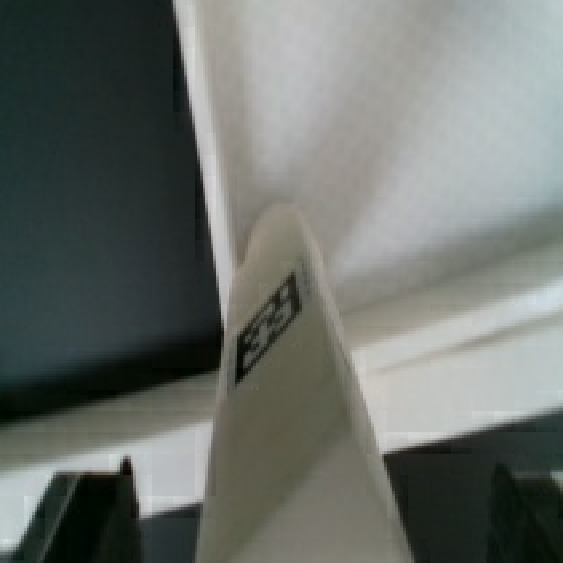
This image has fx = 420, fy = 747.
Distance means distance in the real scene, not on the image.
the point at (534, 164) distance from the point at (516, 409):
63 mm
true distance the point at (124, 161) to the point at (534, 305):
176 mm
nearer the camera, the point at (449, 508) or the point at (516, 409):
The point at (516, 409)
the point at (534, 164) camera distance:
189 mm
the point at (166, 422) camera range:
177 mm
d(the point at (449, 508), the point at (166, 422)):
144 mm
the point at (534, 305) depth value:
174 mm
